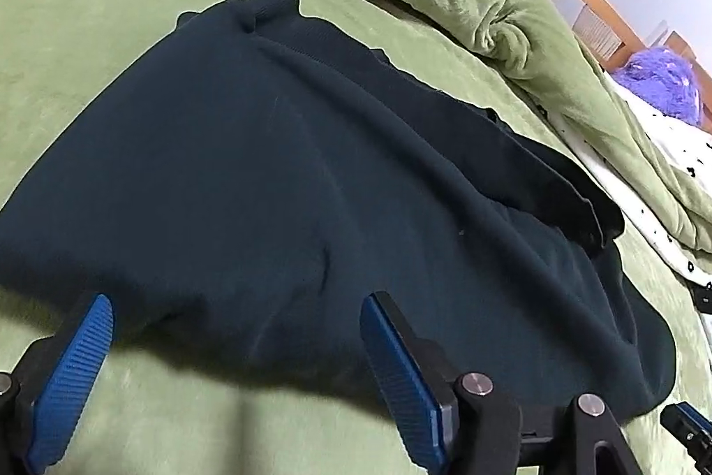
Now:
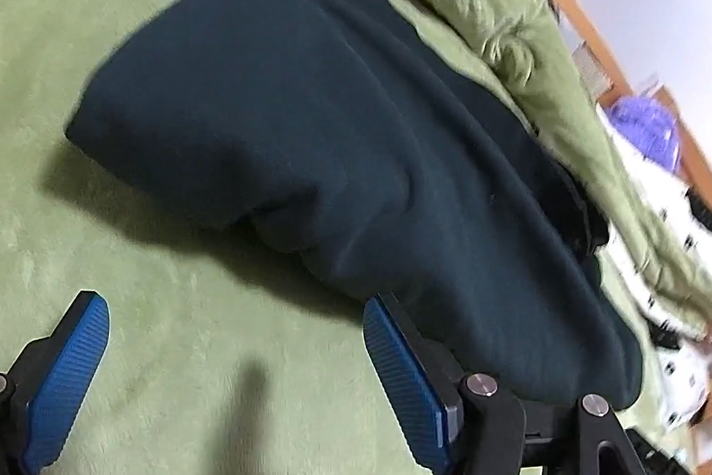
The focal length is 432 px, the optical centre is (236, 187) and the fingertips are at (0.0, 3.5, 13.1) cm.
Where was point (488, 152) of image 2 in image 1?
[453, 185]
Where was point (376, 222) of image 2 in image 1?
[287, 310]
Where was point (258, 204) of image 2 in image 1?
[155, 316]
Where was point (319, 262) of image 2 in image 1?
[231, 356]
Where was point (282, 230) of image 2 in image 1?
[190, 332]
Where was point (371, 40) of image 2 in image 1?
[316, 87]
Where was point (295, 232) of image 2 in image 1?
[202, 333]
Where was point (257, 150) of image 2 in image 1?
[136, 273]
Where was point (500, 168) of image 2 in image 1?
[468, 200]
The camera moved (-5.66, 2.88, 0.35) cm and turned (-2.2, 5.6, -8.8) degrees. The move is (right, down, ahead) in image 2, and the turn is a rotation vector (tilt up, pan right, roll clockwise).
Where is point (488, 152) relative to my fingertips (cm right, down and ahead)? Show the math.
In image 1: (453, 185)
Lens distortion: too large to triangulate
Estimated depth ≈ 22.1 cm
Right of the camera ≈ 14.8 cm
Down from the camera ≈ -2.1 cm
Offset = (right, down, depth) - fingertips = (14.8, -2.1, 22.1) - (0.0, 3.5, 13.1) = (14.8, -5.6, 9.0) cm
Would the fingertips close on that exact spot? no
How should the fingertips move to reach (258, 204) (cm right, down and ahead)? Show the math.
In image 1: (155, 316)
Lens distortion: small
Corrected for the turn = (155, 316) rotated by (2.2, -5.6, 8.8) degrees = (94, 284)
Shift in x = 94 - 258 = -164 px
Pixels from centre = 94 - 236 = -142 px
Depth = (focal length · move right - pixels from centre · move ahead) / shift = (432 · (-5.66) - (-142) · 0.35) / (-164) = (-2445.12 - (-49.7)) / (-164) = -2395.42 / (-164) = 14.6 cm
Right of the camera = (x - centre x) · depth / focal length = (258 - 236) · 14.6 / 432 = 0.7 cm
Down from the camera = (y - centre y) · depth / focal length = (204 - 187) · 14.6 / 432 = 0.6 cm
Offset = (right, down, depth) - fingertips = (0.7, 0.6, 14.6) - (0.0, 3.5, 13.1) = (0.7, -2.9, 1.5) cm
Would the fingertips close on that exact spot? no
